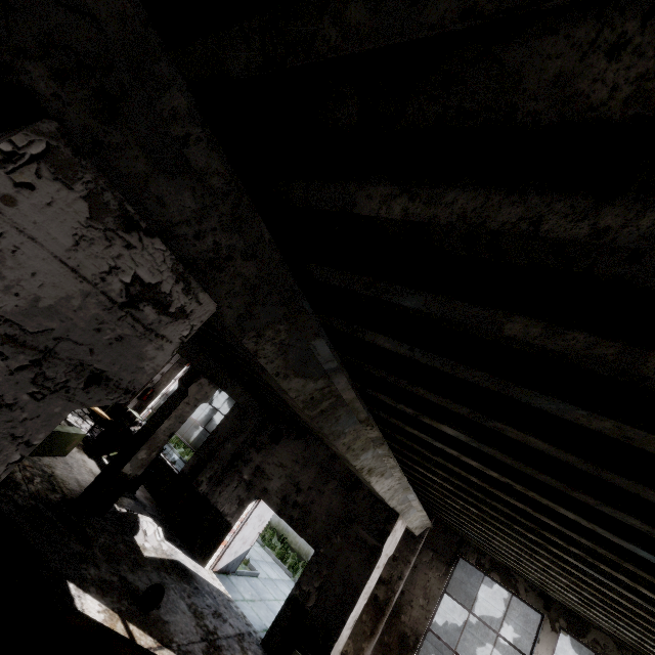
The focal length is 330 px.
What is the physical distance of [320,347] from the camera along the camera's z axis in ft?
7.16

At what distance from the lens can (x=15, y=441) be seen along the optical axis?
3.54ft

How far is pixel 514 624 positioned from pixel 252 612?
37.6ft

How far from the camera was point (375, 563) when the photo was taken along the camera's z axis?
512 centimetres

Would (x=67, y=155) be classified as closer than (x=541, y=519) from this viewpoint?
Yes

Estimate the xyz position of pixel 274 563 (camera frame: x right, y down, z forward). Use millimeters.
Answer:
(-2243, 10039, 13938)

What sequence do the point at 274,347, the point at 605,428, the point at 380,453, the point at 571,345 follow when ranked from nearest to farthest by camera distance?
the point at 571,345 → the point at 605,428 → the point at 274,347 → the point at 380,453

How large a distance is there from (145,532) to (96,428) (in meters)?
5.41

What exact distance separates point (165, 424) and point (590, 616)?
9.38 meters

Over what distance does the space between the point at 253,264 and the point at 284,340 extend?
56cm

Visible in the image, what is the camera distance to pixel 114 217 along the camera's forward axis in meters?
1.10

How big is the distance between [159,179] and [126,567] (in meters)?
8.57

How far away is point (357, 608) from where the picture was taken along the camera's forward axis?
503 cm

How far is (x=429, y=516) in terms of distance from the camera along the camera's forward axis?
7.85 m

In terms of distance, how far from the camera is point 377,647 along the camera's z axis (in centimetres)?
693

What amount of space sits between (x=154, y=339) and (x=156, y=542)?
31.9ft

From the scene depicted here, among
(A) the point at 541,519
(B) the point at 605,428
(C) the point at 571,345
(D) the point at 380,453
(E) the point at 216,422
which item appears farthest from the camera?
(E) the point at 216,422

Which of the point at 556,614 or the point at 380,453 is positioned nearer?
the point at 380,453

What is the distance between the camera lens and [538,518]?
10.7 ft

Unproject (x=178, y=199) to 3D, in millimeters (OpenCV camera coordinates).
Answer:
(-591, -510, 1301)

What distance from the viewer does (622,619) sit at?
439 centimetres

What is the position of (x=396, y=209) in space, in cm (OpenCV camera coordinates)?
(25, -43, 119)

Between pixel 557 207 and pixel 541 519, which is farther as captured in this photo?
pixel 541 519
